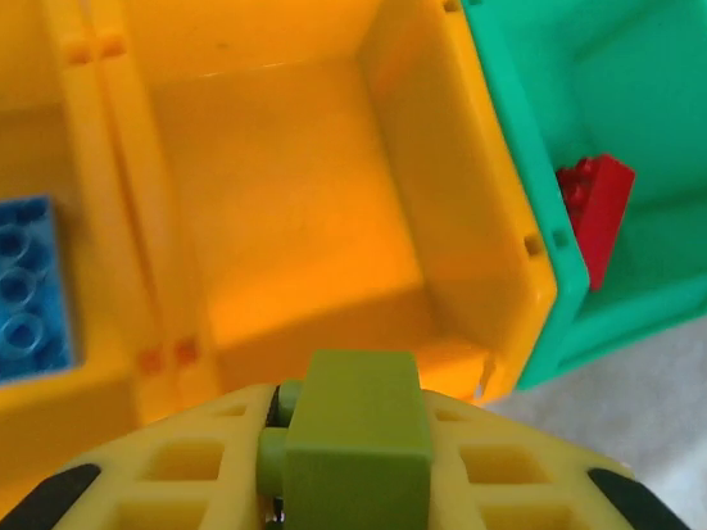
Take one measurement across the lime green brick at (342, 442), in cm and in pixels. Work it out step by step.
Actual size ≈ 1.8 cm
Endpoints: (285, 442), (431, 442)
Apparent size = 431 − 285 = 146 px
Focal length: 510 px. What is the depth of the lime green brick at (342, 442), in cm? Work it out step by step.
Distance = focal length × actual size / apparent size = 510 × 1.8 / 146 = 6.3 cm
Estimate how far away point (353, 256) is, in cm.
22.8
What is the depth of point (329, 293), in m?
0.223
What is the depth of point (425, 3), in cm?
17.9
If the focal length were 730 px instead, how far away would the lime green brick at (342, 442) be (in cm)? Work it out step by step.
Distance = focal length × actual size / apparent size = 730 × 1.8 / 146 = 9.0 cm
